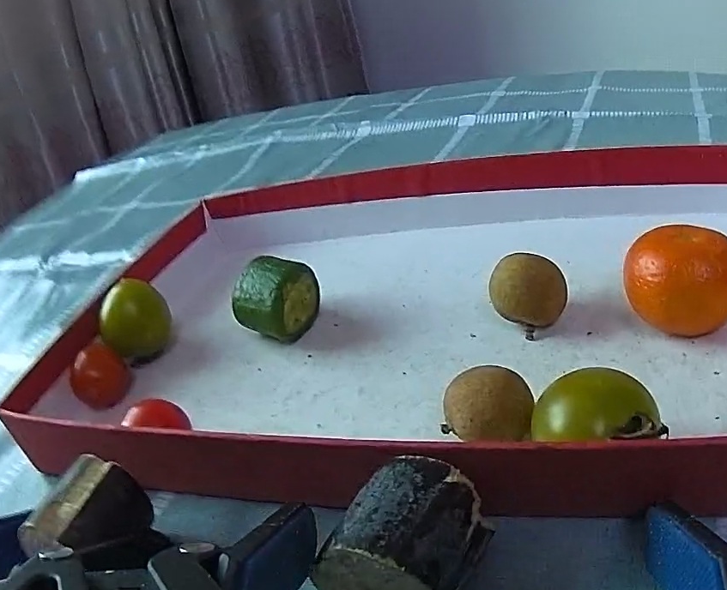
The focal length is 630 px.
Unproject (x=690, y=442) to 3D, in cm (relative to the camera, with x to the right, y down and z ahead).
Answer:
(7.2, 3.2, 12.6)

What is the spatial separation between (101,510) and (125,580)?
9.2cm

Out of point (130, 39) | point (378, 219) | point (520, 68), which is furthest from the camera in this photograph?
point (520, 68)

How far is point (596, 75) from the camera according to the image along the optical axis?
1.849 ft

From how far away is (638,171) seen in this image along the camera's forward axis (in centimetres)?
28.1

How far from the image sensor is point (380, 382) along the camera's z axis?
22.9 centimetres

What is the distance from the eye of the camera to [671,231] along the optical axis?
0.680 feet

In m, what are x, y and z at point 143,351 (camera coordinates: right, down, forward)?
(-0.099, 0.023, 0.275)

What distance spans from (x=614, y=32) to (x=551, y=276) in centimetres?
97.7

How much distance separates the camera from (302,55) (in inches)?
51.03

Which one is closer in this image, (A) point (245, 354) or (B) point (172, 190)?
(A) point (245, 354)

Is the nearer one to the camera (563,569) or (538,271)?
(563,569)

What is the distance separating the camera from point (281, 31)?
1.244m

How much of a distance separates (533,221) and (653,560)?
8.05 inches

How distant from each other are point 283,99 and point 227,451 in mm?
1210

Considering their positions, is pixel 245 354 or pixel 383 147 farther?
pixel 383 147

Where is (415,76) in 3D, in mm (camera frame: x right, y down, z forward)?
(99, -470, 1324)

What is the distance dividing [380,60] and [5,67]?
2.610ft

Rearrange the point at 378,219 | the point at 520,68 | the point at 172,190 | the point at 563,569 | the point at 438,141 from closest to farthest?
the point at 563,569, the point at 378,219, the point at 438,141, the point at 172,190, the point at 520,68

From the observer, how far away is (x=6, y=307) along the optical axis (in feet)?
1.370

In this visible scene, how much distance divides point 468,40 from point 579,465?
3.957 feet

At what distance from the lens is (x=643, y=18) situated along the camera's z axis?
95.9 centimetres

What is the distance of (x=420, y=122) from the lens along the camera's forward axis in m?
0.509
